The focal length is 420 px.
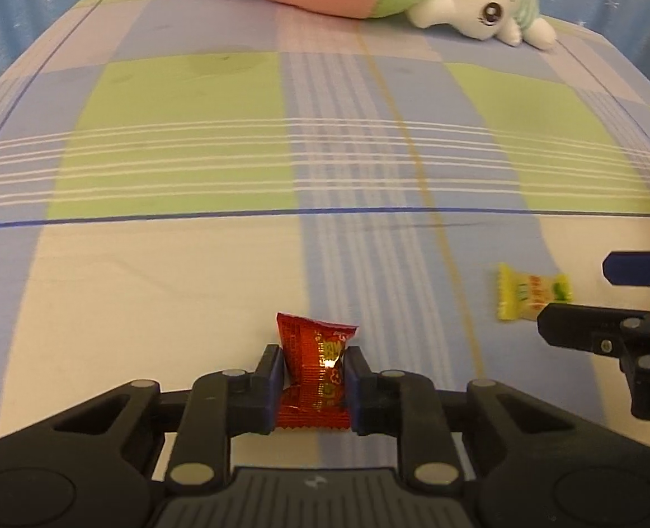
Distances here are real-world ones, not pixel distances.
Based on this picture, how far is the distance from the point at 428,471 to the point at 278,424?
9.8 centimetres

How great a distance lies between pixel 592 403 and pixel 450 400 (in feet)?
0.448

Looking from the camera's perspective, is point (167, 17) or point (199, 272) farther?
point (167, 17)

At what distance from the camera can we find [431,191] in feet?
0.792

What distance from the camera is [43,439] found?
60 mm

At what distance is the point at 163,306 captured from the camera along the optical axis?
0.184 meters

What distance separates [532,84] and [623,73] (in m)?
0.246

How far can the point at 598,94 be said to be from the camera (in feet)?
1.185

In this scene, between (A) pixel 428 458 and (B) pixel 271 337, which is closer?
(A) pixel 428 458

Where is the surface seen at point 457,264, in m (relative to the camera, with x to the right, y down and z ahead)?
(0.070, 0.000, 0.214)

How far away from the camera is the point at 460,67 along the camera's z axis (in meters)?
0.335

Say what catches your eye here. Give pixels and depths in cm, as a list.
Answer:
- checked desk (185, 151): 24.0 cm

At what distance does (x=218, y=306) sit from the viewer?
18.8 cm

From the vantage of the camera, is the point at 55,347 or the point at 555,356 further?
the point at 555,356

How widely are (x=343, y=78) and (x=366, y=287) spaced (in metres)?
0.184

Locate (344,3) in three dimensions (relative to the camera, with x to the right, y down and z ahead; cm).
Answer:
(1.9, -24.2, 33.6)

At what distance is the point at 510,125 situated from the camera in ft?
0.962

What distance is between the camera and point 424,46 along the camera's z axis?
0.352 meters
